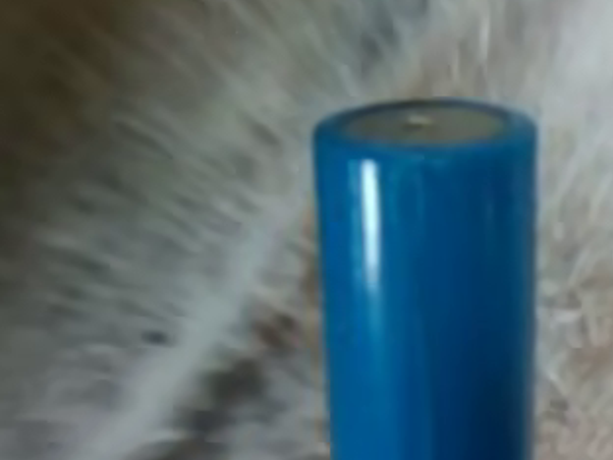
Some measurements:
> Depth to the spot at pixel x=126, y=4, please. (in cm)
14.5
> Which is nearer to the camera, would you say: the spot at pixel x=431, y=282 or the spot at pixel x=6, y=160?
spot at pixel x=431, y=282
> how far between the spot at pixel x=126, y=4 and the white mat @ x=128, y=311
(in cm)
4.0
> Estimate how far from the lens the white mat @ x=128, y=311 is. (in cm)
15.8
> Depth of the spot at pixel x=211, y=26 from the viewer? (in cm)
14.5
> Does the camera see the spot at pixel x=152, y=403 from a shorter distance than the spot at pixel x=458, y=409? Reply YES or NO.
NO.
